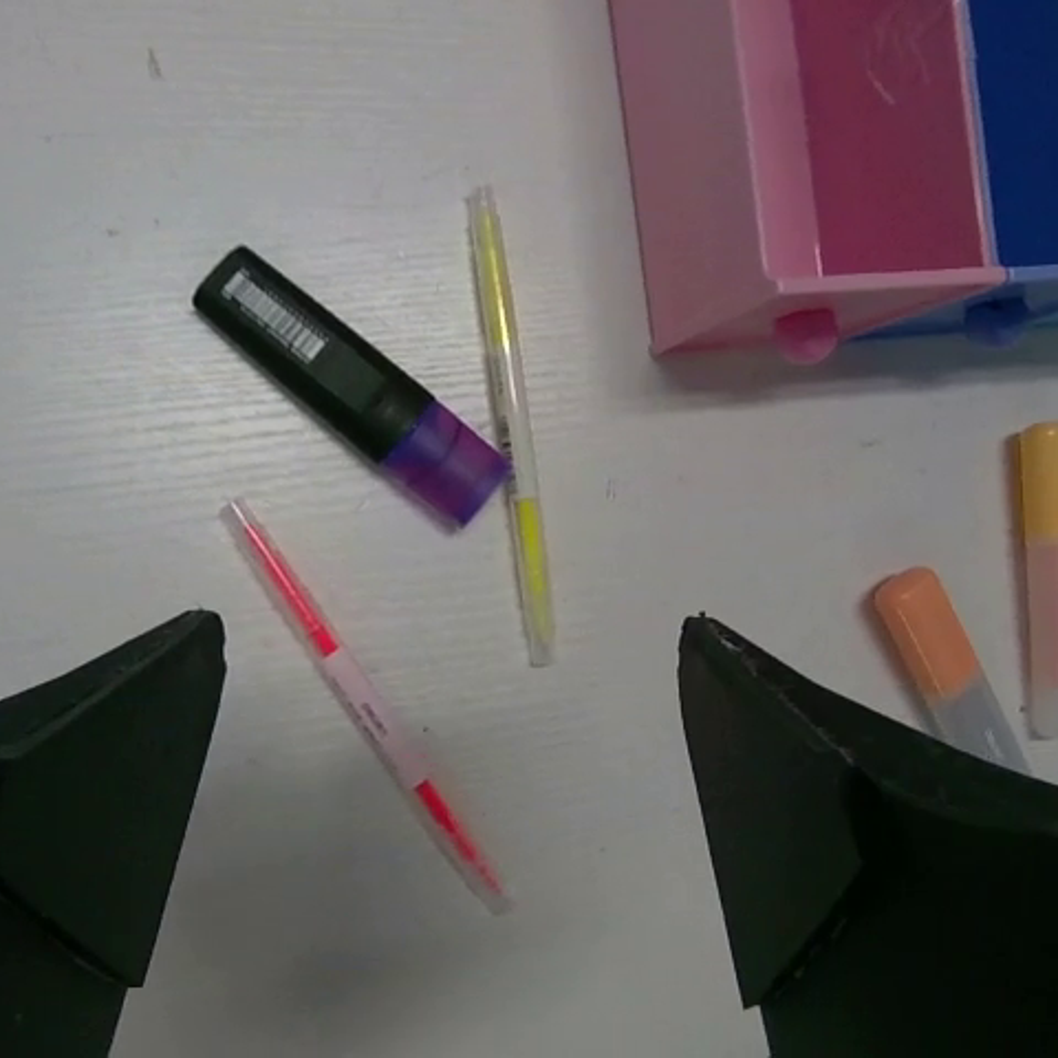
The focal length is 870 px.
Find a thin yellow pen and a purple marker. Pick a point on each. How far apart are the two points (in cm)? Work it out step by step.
Thin yellow pen: pixel (486, 232), depth ≈ 27.5 cm
Purple marker: pixel (329, 369), depth ≈ 25.1 cm
Offset in the image plane ≈ 6.6 cm
Depth offset = 27.5 − 25.1 = 2.4 cm
Distance = √(offset in the image plane² + depth offset²) = √(6.6² + 2.4²) = 7.0 cm
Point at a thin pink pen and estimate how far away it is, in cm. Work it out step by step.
Position in the image: (353, 688)
Edges: (228, 506), (505, 910)
Size in the image = √((505 − 228)² + (910 − 506)²) = 490 px
Actual size ≈ 15.3 cm
Depth = focal length × actual size / size in the image = 870 × 15.3 / 490 = 27.2 cm
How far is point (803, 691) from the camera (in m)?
0.105
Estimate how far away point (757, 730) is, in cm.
10.8
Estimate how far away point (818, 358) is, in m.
0.267
